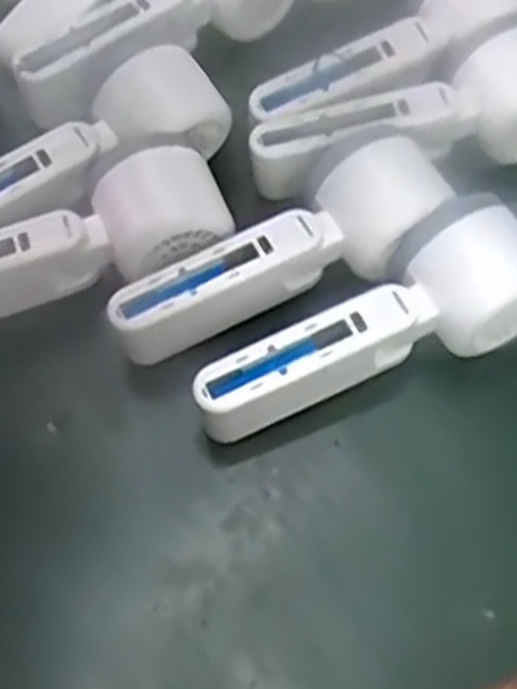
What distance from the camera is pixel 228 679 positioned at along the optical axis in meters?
0.358

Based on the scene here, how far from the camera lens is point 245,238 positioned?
1.315 ft

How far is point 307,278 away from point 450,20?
15.7cm

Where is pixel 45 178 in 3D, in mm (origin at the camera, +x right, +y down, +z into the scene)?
(-99, -77, 419)

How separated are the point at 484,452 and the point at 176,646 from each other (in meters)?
0.155

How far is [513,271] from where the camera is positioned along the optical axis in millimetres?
388

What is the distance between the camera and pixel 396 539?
38.3 cm

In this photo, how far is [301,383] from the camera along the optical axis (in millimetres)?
384

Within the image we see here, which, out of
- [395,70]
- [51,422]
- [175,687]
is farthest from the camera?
[395,70]

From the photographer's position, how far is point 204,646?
0.365 meters

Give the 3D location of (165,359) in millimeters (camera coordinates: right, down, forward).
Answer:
(-43, 7, 412)

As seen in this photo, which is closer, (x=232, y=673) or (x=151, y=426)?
(x=232, y=673)

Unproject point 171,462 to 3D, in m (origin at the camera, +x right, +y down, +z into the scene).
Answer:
(-0.038, 0.052, 0.401)

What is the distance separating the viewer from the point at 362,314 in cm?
38.5

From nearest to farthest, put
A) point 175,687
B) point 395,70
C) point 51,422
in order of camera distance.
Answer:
point 175,687 < point 51,422 < point 395,70

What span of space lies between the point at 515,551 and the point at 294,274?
6.08 inches

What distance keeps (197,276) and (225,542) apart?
0.378 feet

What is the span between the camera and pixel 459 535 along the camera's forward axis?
384 mm

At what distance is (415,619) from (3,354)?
0.691ft

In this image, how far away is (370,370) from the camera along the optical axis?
1.334 feet

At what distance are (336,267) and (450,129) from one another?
0.091m

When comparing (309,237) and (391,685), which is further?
(309,237)

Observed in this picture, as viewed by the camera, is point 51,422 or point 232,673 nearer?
point 232,673
